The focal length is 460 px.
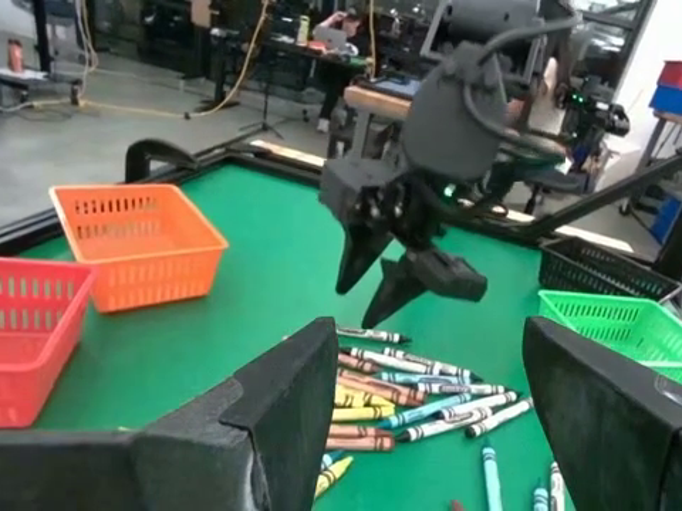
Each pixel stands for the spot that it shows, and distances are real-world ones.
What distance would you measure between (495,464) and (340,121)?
3411 mm

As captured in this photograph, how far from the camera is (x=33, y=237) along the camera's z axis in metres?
0.439

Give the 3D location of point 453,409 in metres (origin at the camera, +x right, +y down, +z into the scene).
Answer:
(0.085, 0.116, 0.337)

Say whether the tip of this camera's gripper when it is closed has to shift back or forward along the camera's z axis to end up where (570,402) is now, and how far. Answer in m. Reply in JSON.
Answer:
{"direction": "back", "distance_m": 0.029}

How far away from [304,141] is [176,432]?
131.35 inches

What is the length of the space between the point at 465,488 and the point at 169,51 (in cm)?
417.9

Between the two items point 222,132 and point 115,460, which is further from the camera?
point 222,132

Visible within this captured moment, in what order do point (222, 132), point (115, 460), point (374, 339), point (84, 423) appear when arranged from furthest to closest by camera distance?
point (222, 132) → point (374, 339) → point (84, 423) → point (115, 460)

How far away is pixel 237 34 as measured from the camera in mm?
3424

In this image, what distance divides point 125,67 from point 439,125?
15.481ft

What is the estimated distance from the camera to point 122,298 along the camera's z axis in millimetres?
377

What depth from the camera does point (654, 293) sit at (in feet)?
1.749

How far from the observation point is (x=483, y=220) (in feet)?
2.284

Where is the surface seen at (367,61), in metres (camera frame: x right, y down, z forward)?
(0.206, -1.463, 3.468)

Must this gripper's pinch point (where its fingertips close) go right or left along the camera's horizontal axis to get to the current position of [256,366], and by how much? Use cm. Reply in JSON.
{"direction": "left", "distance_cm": 3.6}

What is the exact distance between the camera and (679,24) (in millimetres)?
3117

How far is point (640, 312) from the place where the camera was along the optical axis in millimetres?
445

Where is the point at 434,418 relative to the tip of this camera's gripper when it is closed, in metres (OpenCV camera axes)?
(0.048, 0.101, 0.227)

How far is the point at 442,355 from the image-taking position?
1.333 ft

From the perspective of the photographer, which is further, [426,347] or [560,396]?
[426,347]

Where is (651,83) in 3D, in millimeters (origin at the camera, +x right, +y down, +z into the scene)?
(2376, -1326, 3278)

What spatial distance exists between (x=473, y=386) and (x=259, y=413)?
1.094 ft

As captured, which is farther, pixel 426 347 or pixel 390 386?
pixel 426 347

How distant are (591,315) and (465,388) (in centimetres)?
17.2

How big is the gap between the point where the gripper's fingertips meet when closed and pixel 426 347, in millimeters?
317

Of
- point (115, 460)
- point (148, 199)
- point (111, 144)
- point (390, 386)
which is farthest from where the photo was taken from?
point (111, 144)

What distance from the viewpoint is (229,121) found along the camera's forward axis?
3.441m
